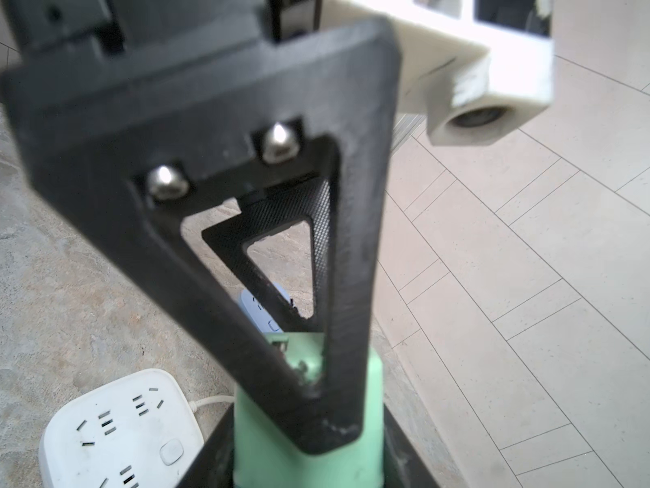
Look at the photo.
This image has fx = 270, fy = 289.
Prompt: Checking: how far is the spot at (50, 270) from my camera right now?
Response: 258 mm

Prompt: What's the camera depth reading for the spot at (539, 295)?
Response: 523 mm

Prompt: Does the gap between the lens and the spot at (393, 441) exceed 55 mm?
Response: yes

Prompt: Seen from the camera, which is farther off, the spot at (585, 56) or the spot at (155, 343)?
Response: the spot at (585, 56)

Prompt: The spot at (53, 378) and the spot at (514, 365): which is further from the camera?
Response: the spot at (514, 365)

